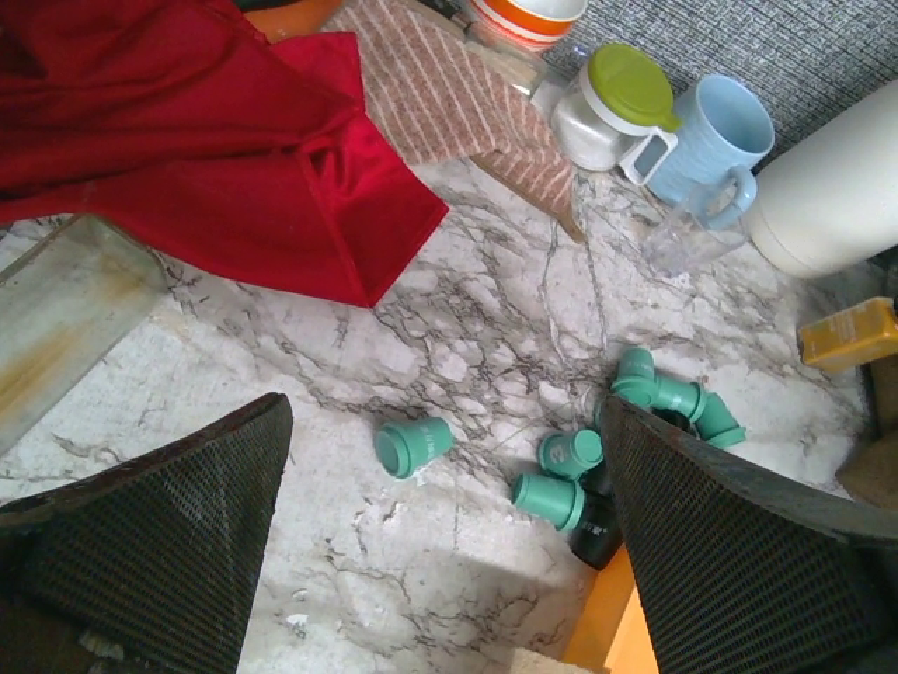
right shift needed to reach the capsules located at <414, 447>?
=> no
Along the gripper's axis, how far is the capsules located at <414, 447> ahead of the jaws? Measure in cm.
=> 8.3 cm
